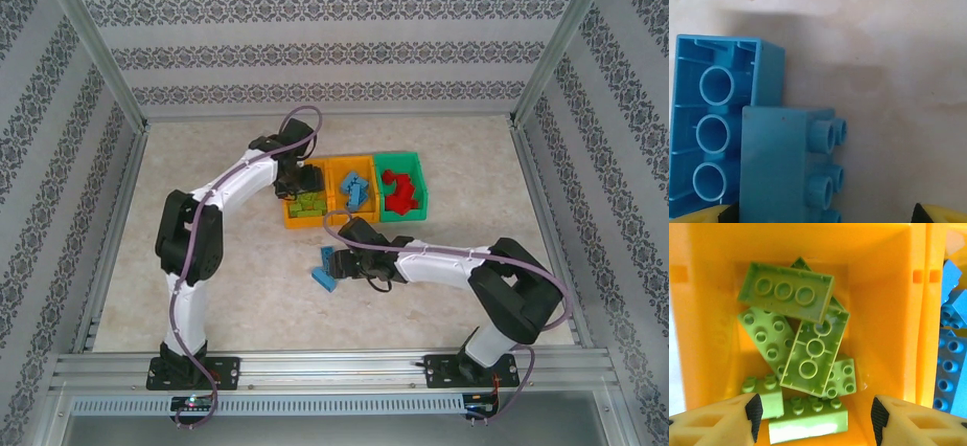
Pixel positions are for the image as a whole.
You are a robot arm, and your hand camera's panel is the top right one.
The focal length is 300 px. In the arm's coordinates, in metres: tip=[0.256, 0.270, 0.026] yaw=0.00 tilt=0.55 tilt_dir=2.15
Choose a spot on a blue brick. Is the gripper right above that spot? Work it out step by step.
Blue brick: at (774, 195)
Going straight down, the gripper lands at: (825, 219)
Error right in the picture ≈ -0.010 m
Error up in the picture ≈ 0.011 m
Picture right, in the arm's axes = (cos(yaw), sin(yaw)) = (cos(0.00), sin(0.00)) = (1.000, 0.000)
Picture up, in the arm's axes = (-sin(yaw), cos(yaw)) = (0.000, 1.000)
Move = error right × picture right + error up × picture up = -0.010 × (1.000, 0.000) + 0.011 × (0.000, 1.000) = (-0.010, 0.011) m
New position = tip + move = (0.256, 0.270) + (-0.010, 0.011) = (0.246, 0.281) m
Distance to move = √((-0.010)² + 0.011²) = 0.015 m
Lined up (within 0.02 m)? 0.015 < 0.02, so yes
